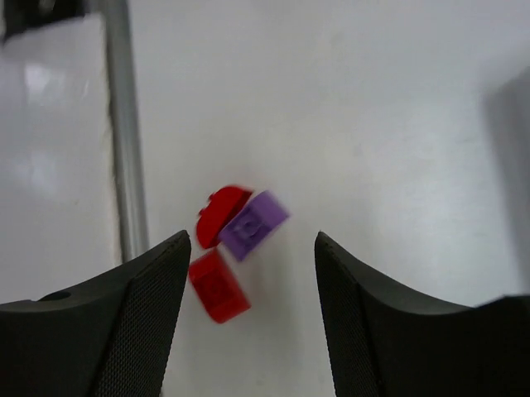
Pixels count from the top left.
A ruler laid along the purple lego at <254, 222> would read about 2.3 in.
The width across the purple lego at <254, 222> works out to 1.2 in.
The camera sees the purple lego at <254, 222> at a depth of 10.9 in.
